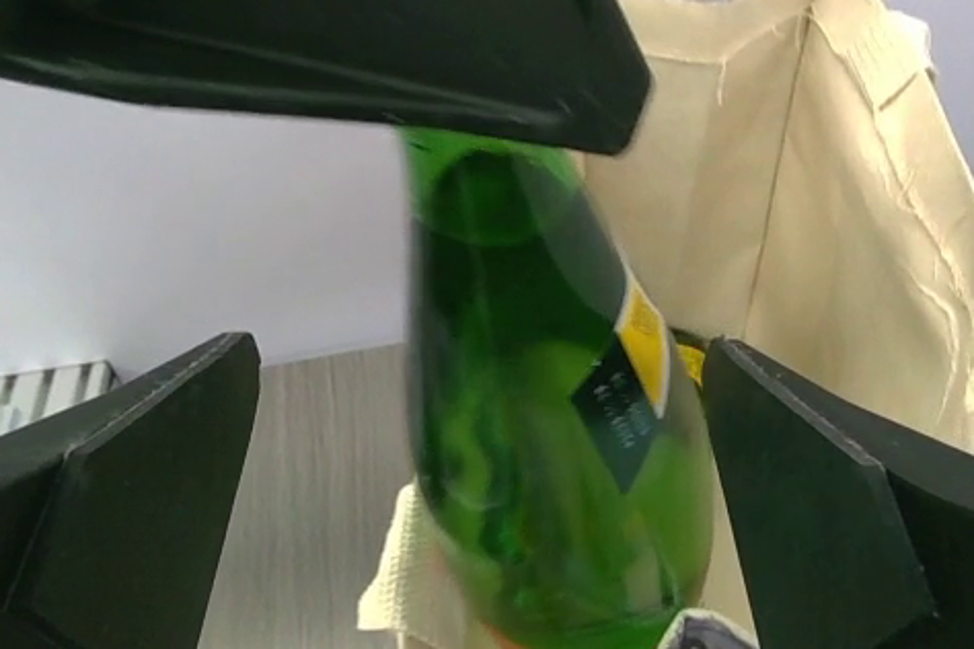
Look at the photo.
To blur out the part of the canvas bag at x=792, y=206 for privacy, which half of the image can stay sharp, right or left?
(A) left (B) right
A
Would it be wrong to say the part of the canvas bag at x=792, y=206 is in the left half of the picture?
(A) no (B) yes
B
